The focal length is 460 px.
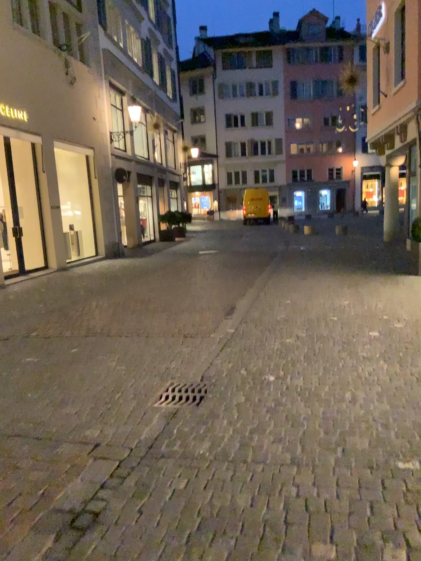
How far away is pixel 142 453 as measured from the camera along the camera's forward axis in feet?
8.87

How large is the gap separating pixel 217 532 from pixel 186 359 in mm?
2469

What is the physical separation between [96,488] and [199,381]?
1.54 metres

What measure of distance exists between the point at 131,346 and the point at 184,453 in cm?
233

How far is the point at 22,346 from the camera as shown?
500cm

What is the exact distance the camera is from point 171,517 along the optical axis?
2.11 metres

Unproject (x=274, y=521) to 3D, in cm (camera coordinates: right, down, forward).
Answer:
(28, 108, 203)

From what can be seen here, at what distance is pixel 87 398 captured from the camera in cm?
355

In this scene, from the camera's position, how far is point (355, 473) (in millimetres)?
2330

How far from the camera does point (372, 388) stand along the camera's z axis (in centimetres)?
339

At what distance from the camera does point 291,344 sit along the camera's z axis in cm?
462

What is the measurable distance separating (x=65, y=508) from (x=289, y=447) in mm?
1225

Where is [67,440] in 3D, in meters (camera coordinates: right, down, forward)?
(-0.89, 1.04, 2.91)

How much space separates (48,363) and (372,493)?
3.20m

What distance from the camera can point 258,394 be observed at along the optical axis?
345 centimetres

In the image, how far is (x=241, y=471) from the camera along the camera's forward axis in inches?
96.0

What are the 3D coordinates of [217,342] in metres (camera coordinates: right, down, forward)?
(0.08, 0.71, 4.91)
